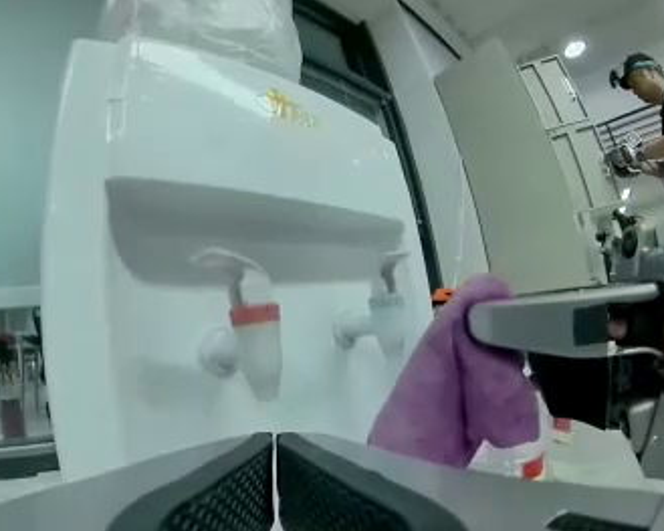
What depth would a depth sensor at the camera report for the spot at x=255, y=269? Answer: 0.142 m
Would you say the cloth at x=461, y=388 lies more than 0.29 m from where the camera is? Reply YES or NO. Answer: NO
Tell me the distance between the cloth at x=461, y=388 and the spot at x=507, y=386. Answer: 0.029 m
